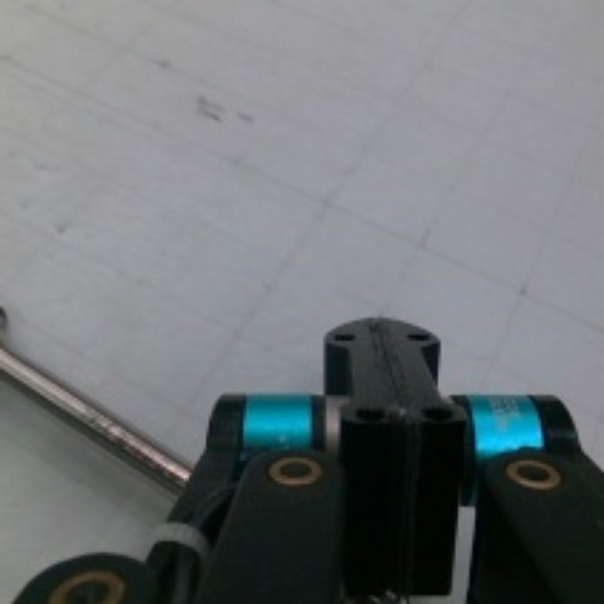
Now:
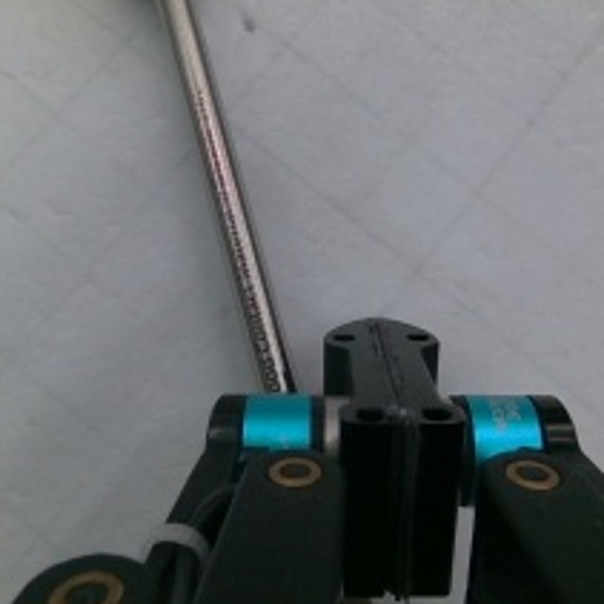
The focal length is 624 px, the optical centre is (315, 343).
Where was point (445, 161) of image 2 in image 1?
[152, 385]
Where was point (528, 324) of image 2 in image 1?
hidden
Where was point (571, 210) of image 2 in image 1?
hidden
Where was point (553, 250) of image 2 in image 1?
hidden
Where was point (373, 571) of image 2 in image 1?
on the gripper
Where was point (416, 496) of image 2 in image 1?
on the gripper
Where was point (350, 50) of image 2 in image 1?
[54, 297]
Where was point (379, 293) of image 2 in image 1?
[81, 537]
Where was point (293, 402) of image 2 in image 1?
on the gripper
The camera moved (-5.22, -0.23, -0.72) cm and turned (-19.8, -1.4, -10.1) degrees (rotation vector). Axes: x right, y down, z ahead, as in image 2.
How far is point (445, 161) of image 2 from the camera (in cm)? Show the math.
Match in image 1: (152, 385)
Lens distortion: small
Corrected for the turn = (152, 385) rotated by (19.8, 1.4, 10.1) degrees = (176, 136)
Parallax in x = 176 - 445 = -269 px
Pixels from centre = 176 - 315 = -139 px
Depth = (focal length * move right - pixels from centre * move ahead) / parallax = (624 * (-5.22) - (-139) * (-0.72)) / (-269) = (-3257.28 - 100.08) / (-269) = -3357.36 / (-269) = 12.5 cm
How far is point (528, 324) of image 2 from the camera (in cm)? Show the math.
Match in image 1: hidden, so can't triangulate
Depth by eye ≈ 12.1 cm
